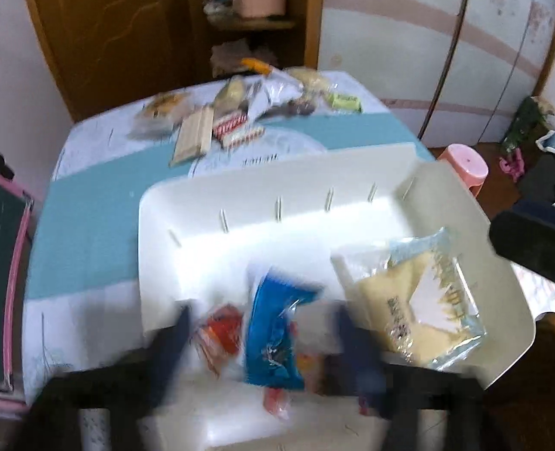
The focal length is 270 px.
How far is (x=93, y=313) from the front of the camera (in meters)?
0.226

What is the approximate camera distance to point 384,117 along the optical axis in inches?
17.49

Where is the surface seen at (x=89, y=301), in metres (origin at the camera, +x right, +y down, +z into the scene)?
(-0.210, 0.083, 0.233)

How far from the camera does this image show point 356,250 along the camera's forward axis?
0.918 feet

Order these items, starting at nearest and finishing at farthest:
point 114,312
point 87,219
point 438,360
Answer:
point 438,360 → point 114,312 → point 87,219

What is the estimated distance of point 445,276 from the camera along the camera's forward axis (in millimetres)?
210

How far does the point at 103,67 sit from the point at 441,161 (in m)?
1.607

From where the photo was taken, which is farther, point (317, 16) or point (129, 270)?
point (317, 16)

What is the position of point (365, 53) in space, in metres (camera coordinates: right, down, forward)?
(0.365, -0.696, 0.857)

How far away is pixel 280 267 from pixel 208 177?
11.4 centimetres

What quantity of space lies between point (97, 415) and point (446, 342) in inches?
13.65

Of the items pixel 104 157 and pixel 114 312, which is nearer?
pixel 114 312

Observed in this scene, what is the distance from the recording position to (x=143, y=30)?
0.969 meters

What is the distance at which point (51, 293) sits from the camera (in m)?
0.232

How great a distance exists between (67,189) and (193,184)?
28.4 cm

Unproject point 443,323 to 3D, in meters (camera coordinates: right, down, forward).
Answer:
(0.157, 0.088, 0.200)

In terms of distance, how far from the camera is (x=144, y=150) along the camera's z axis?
14.62 inches

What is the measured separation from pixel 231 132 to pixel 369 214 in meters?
0.226

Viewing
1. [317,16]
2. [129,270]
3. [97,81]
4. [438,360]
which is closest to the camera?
[438,360]

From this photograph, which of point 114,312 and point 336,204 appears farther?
point 336,204

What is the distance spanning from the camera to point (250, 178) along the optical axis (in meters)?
0.239

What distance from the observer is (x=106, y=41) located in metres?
0.922

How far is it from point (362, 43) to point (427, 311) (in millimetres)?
1017
